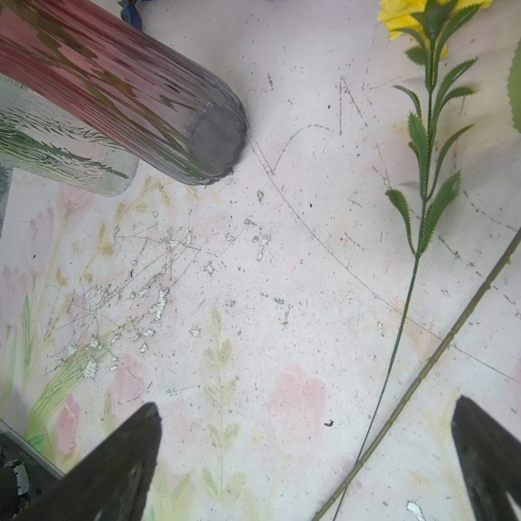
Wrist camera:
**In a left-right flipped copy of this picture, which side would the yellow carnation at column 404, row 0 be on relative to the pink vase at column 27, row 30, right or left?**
left

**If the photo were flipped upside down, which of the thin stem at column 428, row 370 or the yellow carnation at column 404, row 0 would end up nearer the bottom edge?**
the yellow carnation

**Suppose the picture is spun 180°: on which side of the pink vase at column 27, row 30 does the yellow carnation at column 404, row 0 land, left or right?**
left

